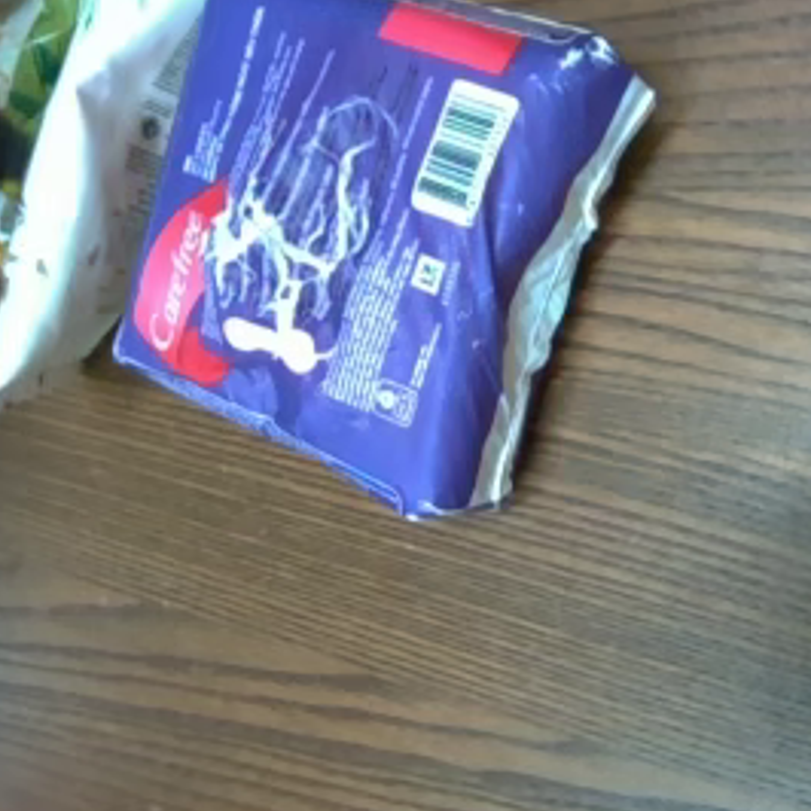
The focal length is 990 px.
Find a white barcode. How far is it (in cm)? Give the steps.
Pixel: (477, 117)
Endpoints: (440, 218), (487, 89)
Size in pixels = √((487 - 440)² + (218 - 89)²) = 137 px
Real size ≈ 3.3 cm
Depth = focal length · real size / size in pixels = 990 · 3.3 / 137 = 23.8 cm
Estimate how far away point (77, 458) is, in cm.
39.3
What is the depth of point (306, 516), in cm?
34.3
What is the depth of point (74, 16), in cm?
31.8
